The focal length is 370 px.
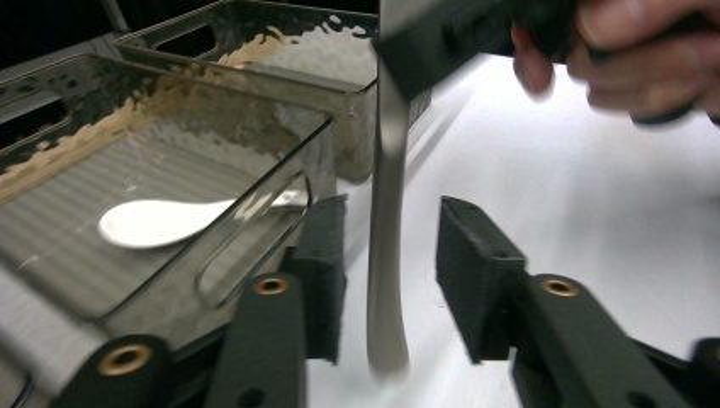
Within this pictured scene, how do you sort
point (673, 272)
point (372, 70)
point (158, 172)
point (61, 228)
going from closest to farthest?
point (673, 272) → point (61, 228) → point (158, 172) → point (372, 70)

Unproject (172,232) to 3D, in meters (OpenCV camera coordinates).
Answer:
(-0.122, 0.018, 0.239)

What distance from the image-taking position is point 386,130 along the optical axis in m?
0.12

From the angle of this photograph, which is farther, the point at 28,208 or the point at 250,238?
the point at 28,208

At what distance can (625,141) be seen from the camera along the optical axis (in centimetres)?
31.5

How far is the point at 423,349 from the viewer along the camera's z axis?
7.57 inches

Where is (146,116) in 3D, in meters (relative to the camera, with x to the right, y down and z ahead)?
(-0.195, -0.080, 0.335)

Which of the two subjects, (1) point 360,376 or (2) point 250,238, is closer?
(1) point 360,376

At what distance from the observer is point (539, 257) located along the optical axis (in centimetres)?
23.2

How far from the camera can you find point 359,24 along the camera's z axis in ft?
1.20

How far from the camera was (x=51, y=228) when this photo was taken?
27.2 centimetres

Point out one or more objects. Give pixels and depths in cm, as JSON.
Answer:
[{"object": "glossy white ceramic spoon", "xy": [160, 223], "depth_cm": 24.3}]

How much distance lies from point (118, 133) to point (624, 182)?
1.446ft

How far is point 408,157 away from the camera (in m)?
0.31

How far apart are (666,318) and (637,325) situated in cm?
1.8

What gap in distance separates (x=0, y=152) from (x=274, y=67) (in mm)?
279

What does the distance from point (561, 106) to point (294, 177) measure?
0.969ft

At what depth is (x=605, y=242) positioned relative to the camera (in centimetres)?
23.9
